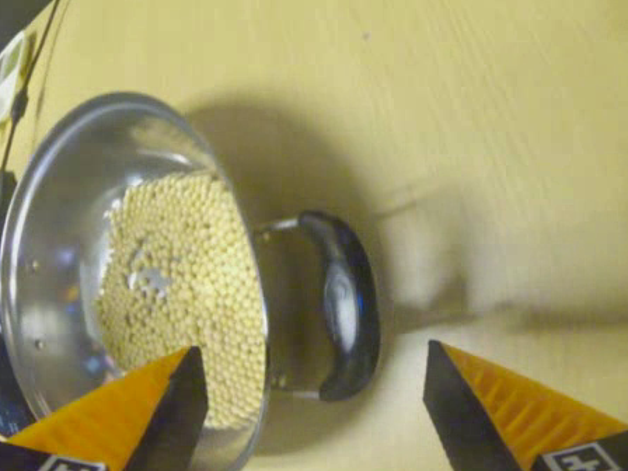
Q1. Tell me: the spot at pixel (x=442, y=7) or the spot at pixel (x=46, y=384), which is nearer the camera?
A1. The spot at pixel (x=442, y=7)

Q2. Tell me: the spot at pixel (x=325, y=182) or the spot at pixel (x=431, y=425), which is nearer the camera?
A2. The spot at pixel (x=431, y=425)

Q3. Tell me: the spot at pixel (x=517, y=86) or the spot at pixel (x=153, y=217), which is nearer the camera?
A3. The spot at pixel (x=517, y=86)

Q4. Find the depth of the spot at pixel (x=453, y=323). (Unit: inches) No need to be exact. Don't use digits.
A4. Eight inches

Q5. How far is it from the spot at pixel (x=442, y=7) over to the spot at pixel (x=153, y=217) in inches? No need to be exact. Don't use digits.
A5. Ten inches

